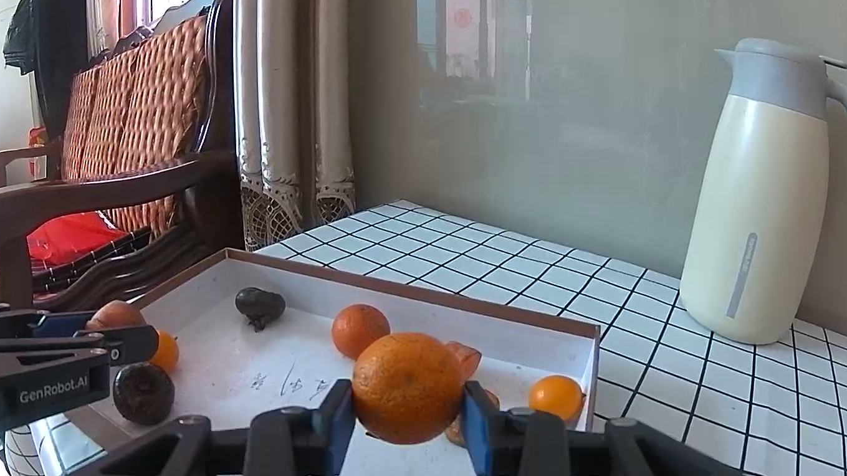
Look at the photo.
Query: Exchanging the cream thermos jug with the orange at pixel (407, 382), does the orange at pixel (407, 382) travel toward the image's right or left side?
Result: Right
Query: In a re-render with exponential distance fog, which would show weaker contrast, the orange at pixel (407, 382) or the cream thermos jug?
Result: The cream thermos jug
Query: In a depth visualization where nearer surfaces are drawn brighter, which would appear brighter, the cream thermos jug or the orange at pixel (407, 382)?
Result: The orange
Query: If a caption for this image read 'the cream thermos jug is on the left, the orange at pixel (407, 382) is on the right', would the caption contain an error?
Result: Yes
